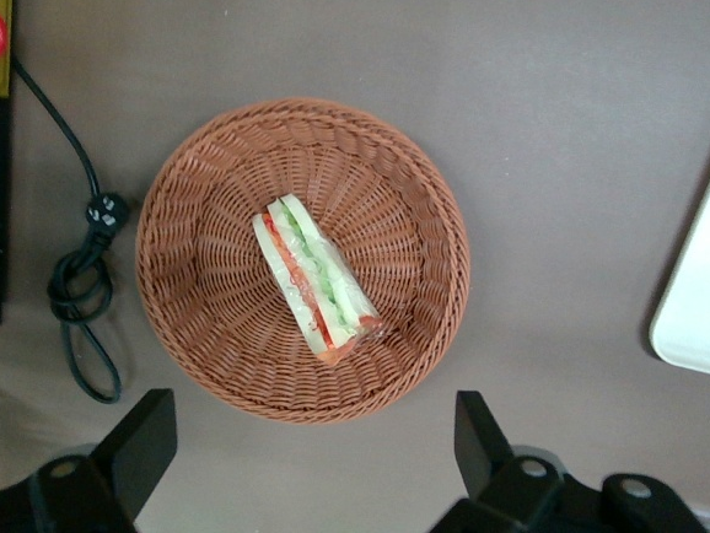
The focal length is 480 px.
how far in front of the tool tip is the sandwich at pixel column 333, row 312, along the approach
Use a full sentence.
Looking down the gripper's axis, the fingertips are behind the sandwich at pixel column 333, row 312 by 19.2 cm.

How far away from the fingertips is the basket at pixel column 369, row 186? Use a full sentence.
The distance from the fingertips to the basket at pixel column 369, row 186 is 29.0 cm.

